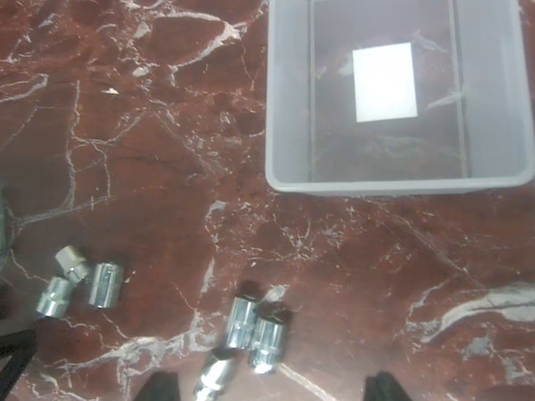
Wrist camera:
**In terms of the image's left and right, which way does the short socket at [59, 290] go to reach the white label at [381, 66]?**
right

**I need to know whether the white label is narrow enough for fingers that open to 20mm. Is it? Reply YES or NO.**
NO

